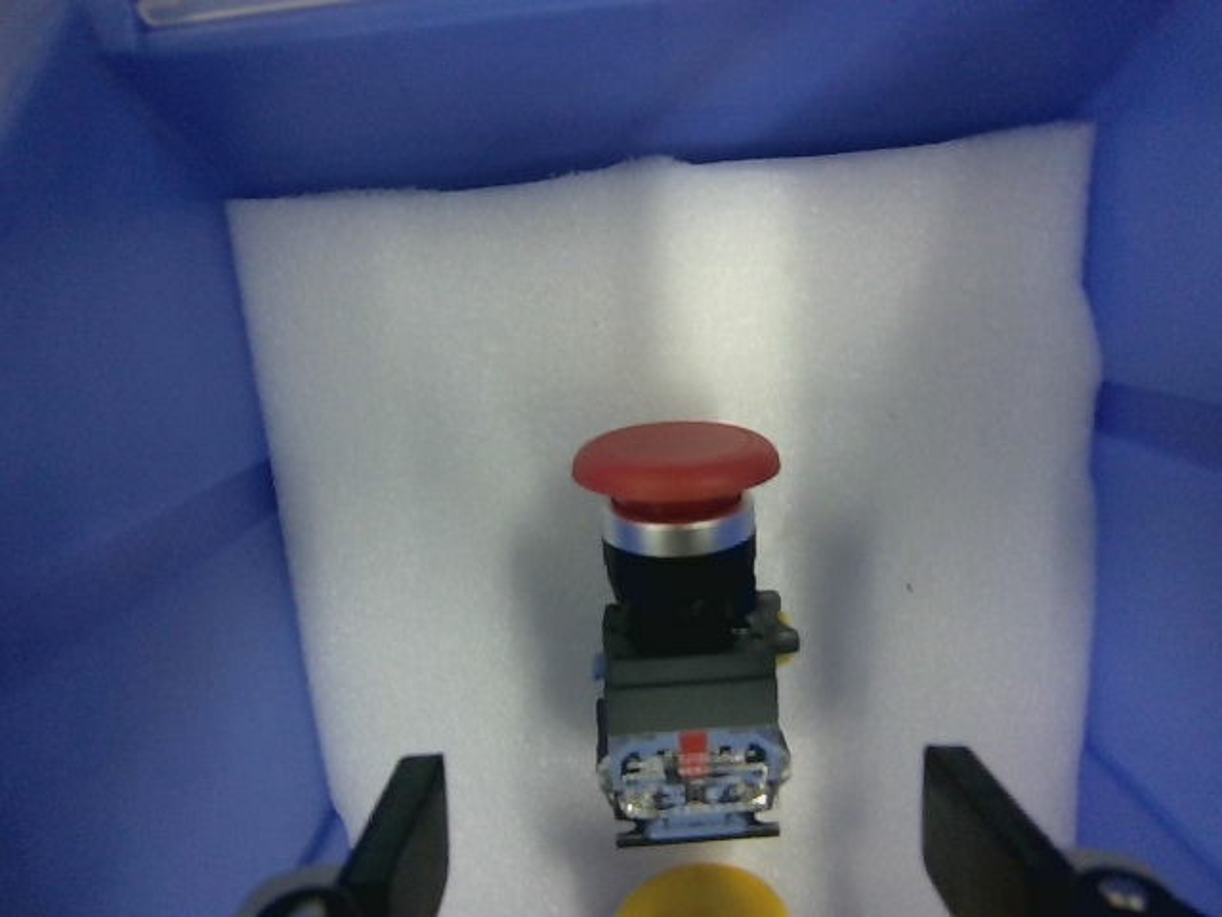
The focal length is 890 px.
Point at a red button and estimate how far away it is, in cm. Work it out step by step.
Location: (684, 469)
Edges: (573, 471), (778, 471)
Apparent size = 778 − 573 = 205 px
Actual size ≈ 4.1 cm
Distance = focal length × actual size / apparent size = 890 × 4.1 / 205 = 17.8 cm
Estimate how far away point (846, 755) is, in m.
0.214
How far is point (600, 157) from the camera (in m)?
0.186
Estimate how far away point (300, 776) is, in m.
0.200
